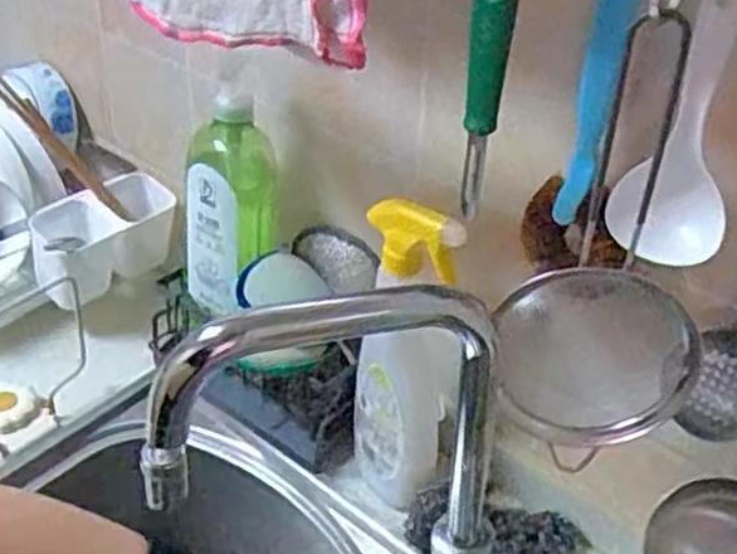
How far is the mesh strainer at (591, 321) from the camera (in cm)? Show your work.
Edges: (638, 19), (650, 433)
Actual size ≈ 25.7 cm
Apparent size = √((650 − 638)² + (433 − 19)²) = 414 px
Focal length ≈ 850 px
Distance = focal length × actual size / apparent size = 850 × 25.7 / 414 = 52.8 cm
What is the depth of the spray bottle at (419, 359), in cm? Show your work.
Edges: (419, 203), (399, 509)
Actual size ≈ 25.5 cm
Apparent size = √((419 − 399)² + (509 − 203)²) = 307 px
Distance = focal length × actual size / apparent size = 850 × 25.5 / 307 = 70.6 cm
